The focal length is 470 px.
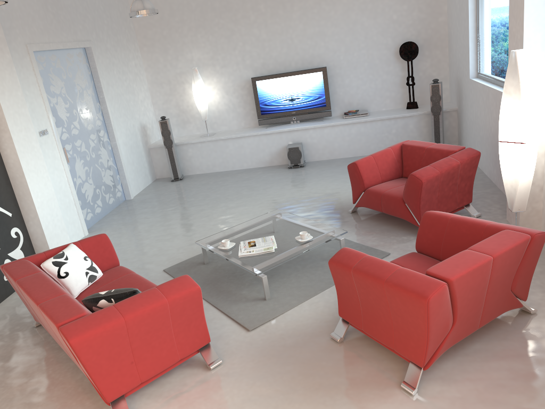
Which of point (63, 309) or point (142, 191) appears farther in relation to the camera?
point (142, 191)

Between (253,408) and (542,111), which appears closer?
(253,408)

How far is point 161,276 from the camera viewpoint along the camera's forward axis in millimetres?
4988

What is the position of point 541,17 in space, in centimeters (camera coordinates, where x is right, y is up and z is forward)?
(226, 157, 397)

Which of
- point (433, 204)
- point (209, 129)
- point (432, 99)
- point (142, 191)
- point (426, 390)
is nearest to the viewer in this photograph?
point (426, 390)

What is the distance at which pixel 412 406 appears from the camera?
2.80m

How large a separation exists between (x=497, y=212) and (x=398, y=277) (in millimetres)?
2951

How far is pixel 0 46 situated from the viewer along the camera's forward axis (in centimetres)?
503

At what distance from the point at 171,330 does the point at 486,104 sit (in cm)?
495

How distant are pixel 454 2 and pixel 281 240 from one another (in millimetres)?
5174

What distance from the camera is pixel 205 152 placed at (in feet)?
28.7

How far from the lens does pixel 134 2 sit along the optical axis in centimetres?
605

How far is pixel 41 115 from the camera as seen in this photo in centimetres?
589

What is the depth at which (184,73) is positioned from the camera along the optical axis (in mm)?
8884

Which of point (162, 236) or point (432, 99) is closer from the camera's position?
point (162, 236)

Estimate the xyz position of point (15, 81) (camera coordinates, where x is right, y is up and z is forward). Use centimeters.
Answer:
(-284, 135, 520)

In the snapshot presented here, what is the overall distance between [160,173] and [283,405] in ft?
22.0

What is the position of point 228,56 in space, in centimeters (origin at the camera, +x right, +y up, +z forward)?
(-81, 271, 866)

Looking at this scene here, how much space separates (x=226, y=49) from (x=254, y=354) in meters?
6.50

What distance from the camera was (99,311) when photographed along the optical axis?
2975 mm

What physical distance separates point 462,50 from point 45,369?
6761mm

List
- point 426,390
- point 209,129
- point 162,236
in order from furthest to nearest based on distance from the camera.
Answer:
point 209,129 > point 162,236 > point 426,390

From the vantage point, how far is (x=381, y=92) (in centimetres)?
849
